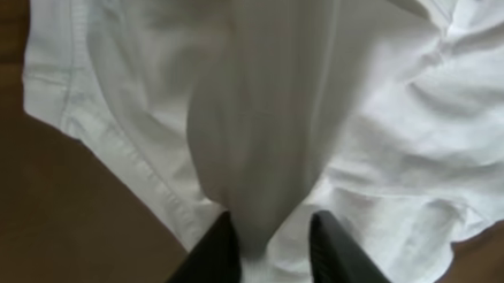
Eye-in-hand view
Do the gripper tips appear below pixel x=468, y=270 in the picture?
no
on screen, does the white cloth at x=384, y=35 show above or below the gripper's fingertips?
above
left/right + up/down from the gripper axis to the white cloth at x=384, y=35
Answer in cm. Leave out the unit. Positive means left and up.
[-5.1, 2.1]
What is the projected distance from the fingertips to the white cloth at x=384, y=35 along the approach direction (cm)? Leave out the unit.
10.1
